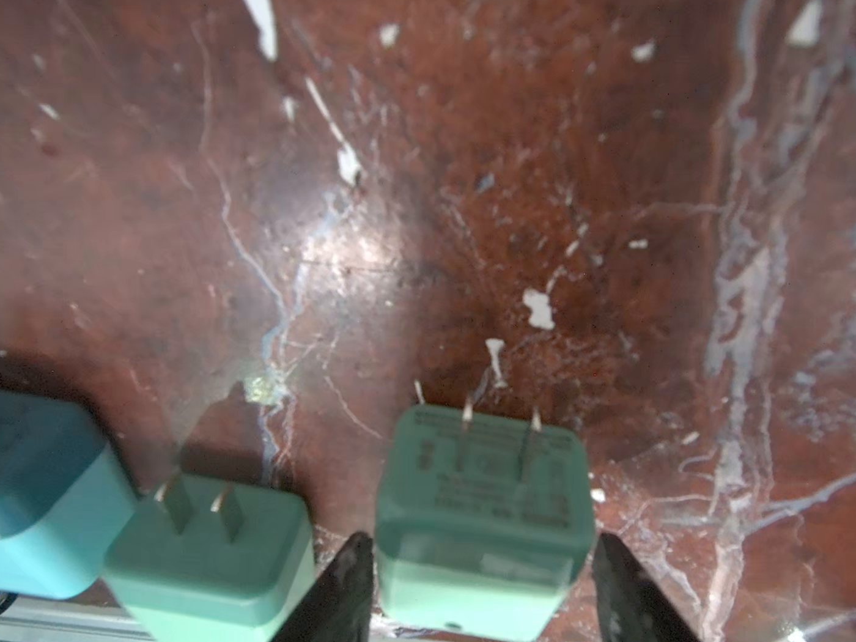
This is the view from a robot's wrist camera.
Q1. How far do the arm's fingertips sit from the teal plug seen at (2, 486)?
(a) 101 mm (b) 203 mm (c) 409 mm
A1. a

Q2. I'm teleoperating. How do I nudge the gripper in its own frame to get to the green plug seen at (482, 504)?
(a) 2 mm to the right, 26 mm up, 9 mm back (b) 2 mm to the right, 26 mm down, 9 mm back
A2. a

